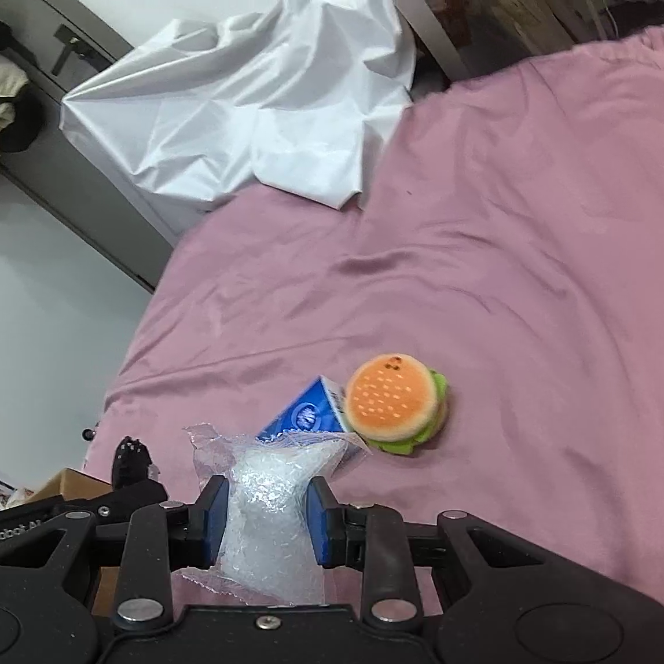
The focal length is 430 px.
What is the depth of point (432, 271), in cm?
29.3
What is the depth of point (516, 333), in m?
0.22
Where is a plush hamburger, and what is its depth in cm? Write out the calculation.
Location: (393, 400)
Opposite edges: (372, 444), (419, 362)
Size in pixels = √((419 − 372)² + (444 − 362)²) = 95 px
Actual size ≈ 5.2 cm
Depth = focal length × actual size / size in pixels = 430 × 5.2 / 95 = 23.5 cm
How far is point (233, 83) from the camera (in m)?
0.67
